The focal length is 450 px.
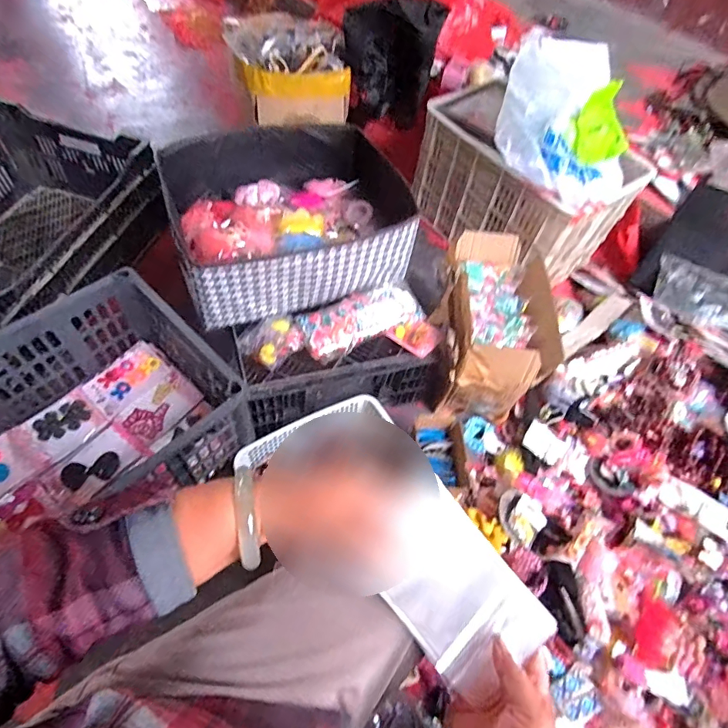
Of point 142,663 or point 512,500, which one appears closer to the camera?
point 142,663

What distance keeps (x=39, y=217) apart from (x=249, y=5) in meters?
1.387

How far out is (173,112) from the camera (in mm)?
1553

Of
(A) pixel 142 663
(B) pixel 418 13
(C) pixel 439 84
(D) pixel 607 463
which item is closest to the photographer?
(A) pixel 142 663

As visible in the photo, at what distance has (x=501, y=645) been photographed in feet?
1.160

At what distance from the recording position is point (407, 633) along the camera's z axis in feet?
1.230

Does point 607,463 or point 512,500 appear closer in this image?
point 512,500

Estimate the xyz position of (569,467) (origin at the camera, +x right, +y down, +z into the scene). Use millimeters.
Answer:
(435, 219, 953)

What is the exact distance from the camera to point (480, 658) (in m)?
0.352

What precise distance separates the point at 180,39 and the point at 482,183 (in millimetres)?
1507

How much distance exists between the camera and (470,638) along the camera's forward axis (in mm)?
343

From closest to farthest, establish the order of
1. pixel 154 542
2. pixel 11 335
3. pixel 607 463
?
1. pixel 154 542
2. pixel 11 335
3. pixel 607 463

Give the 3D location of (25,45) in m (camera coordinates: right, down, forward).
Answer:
(-1.263, -1.185, 1.678)

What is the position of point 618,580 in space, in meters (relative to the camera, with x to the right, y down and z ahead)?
(0.441, 0.375, 0.781)

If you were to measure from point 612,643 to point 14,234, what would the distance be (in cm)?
160.3

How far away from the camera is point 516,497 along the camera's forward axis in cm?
84.3

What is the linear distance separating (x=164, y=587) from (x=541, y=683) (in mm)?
295

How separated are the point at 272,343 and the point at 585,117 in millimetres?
817

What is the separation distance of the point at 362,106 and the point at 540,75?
655 millimetres

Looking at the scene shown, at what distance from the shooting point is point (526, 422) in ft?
3.363

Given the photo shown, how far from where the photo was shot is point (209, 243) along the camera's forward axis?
812 millimetres

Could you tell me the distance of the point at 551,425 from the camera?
39.74 inches

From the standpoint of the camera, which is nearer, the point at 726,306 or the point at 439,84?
the point at 726,306
